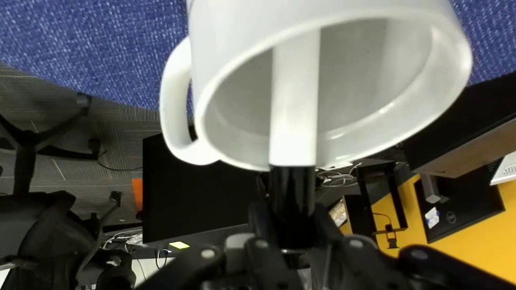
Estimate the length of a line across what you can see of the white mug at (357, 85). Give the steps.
Physical size ≈ 8.6 cm
Edges: (192, 85), (465, 85)
Size in the image = 465 - 192 = 273 px
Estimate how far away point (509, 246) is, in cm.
170.1
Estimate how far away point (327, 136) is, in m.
0.17
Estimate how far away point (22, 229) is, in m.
1.28
